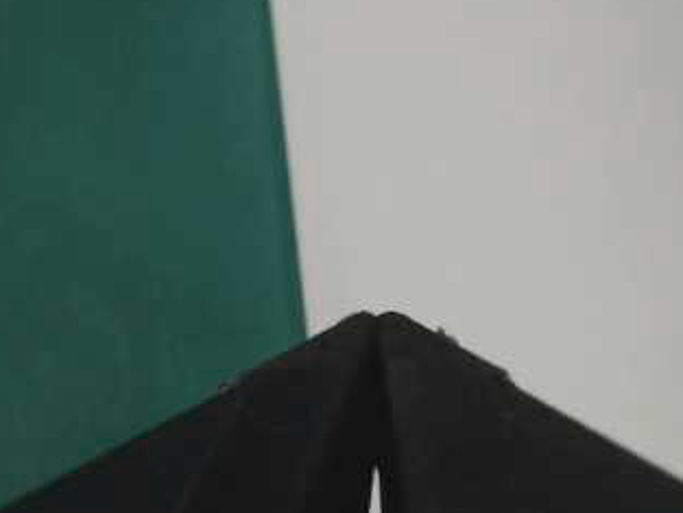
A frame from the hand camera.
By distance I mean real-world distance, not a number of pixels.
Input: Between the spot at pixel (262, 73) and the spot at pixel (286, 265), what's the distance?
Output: 65 mm
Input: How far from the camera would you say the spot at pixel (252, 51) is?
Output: 412 mm
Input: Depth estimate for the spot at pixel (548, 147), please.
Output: 397 mm
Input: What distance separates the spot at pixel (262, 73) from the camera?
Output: 406 mm
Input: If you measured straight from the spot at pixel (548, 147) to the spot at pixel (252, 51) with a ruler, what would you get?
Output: 90 mm
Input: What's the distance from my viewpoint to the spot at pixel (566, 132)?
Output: 399 mm
